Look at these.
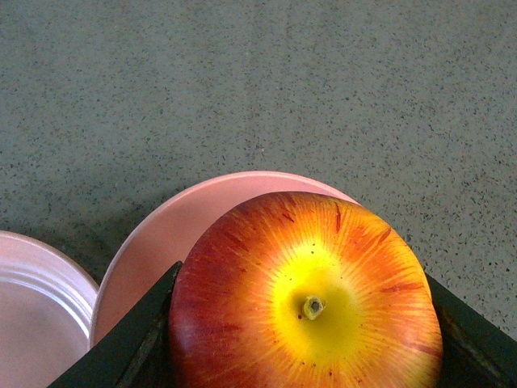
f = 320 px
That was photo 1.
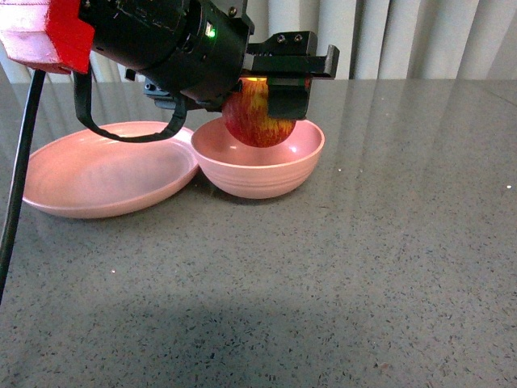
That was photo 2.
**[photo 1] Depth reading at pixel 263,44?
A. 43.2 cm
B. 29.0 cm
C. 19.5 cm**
B

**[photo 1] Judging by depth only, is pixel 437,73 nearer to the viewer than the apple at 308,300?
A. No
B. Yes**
A

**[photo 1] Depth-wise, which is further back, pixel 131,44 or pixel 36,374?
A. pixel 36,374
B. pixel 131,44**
B

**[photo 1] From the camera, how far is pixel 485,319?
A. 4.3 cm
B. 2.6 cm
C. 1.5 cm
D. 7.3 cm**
D

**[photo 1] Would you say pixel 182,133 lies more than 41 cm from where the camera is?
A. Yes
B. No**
B

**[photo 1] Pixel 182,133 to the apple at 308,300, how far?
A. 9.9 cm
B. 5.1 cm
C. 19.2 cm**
C

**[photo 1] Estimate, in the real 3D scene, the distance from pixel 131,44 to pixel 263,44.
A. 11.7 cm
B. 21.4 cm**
A

